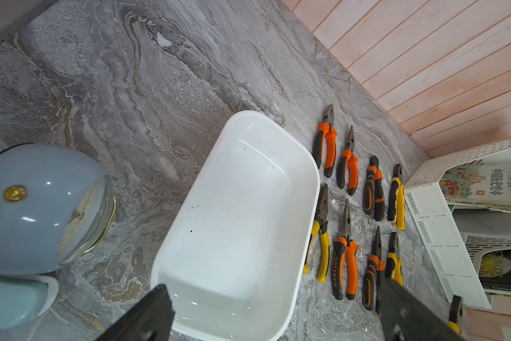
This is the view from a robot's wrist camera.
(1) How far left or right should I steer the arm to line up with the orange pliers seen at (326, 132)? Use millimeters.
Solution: right by 105
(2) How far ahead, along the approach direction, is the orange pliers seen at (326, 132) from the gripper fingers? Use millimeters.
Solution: 361
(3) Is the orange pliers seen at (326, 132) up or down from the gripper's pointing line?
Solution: down
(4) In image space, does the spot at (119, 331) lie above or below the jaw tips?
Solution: below
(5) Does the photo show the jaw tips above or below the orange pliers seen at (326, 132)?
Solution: below
